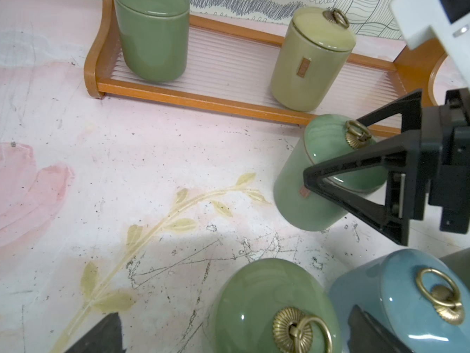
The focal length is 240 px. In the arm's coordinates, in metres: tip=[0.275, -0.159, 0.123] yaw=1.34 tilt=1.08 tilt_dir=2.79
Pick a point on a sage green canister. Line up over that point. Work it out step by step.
Sage green canister: pixel (151, 10)
Spot straight below the gripper: (224, 334)
Error right in the image ≈ -0.082 m
Error up in the image ≈ 0.250 m
Image right, in the arm's axes = (cos(yaw), sin(yaw)) = (cos(1.34), sin(1.34)) = (0.229, 0.973)
Image up, in the arm's axes = (-sin(yaw), cos(yaw)) = (-0.973, 0.229)
Move = error right * image right + error up * image up = -0.082 * (0.229, 0.973) + 0.250 * (-0.973, 0.229) = (-0.262, -0.023) m
Goal = tip + move = (0.275, -0.159) + (-0.262, -0.023) = (0.013, -0.182) m
Distance to move = sqrt((-0.262)^2 + (-0.023)^2) = 0.263 m
Lined up to begin with (within 0.02 m)? 0.263 >= 0.02, so no
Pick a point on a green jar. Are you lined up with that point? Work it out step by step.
Green jar: pixel (271, 308)
Spot straight below the gripper: (224, 334)
Error right in the image ≈ 0.024 m
Error up in the image ≈ 0.011 m
Image right, in the arm's axes = (cos(yaw), sin(yaw)) = (cos(1.34), sin(1.34)) = (0.229, 0.973)
Image up, in the arm's axes = (-sin(yaw), cos(yaw)) = (-0.973, 0.229)
Move = error right * image right + error up * image up = 0.024 * (0.229, 0.973) + 0.011 * (-0.973, 0.229) = (-0.005, 0.026) m
Goal = tip + move = (0.275, -0.159) + (-0.005, 0.026) = (0.270, -0.133) m
Distance to move = sqrt((-0.005)^2 + 0.026^2) = 0.026 m
Lined up (within 0.02 m)? 0.026 >= 0.02, so no
